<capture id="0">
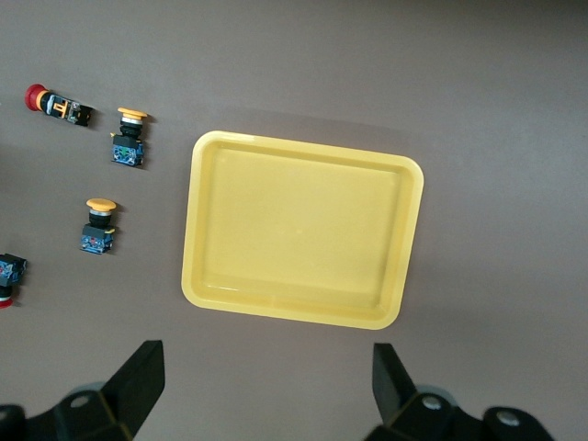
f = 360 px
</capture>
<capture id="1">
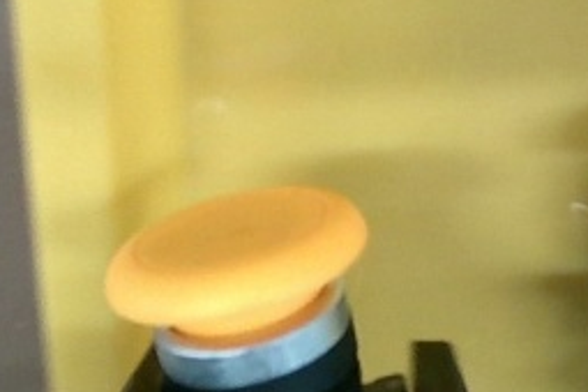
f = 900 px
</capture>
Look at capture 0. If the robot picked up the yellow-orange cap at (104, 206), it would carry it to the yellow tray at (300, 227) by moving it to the right in the frame.
